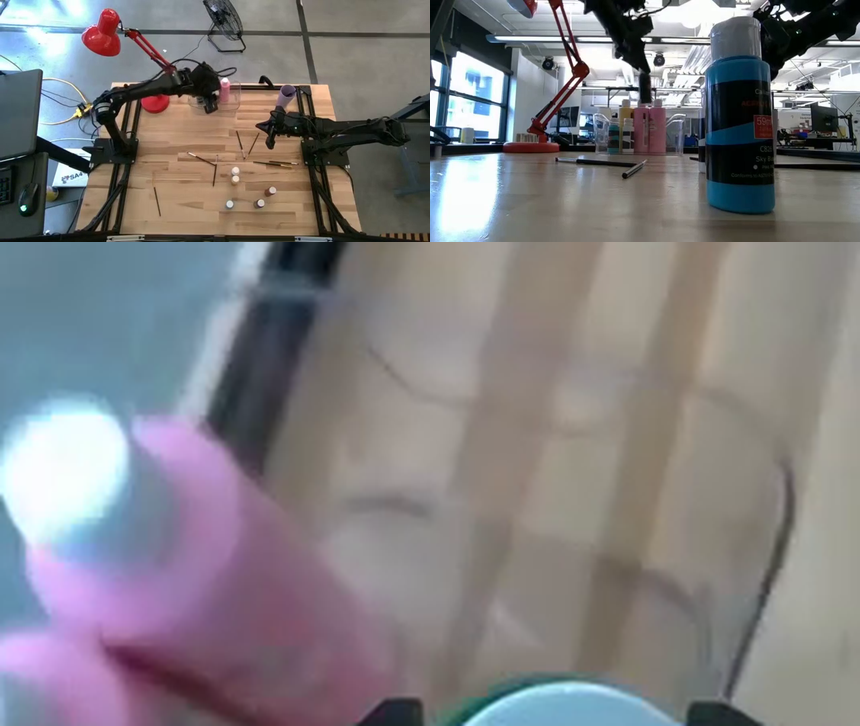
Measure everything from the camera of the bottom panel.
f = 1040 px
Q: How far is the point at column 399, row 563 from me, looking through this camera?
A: Looks like 0.354 m.
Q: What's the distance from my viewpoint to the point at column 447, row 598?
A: Close to 0.344 m.
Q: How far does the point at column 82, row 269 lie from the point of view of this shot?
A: Roughly 1.566 m.
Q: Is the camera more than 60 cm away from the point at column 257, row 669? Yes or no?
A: No.
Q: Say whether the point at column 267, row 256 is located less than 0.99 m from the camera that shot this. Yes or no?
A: Yes.
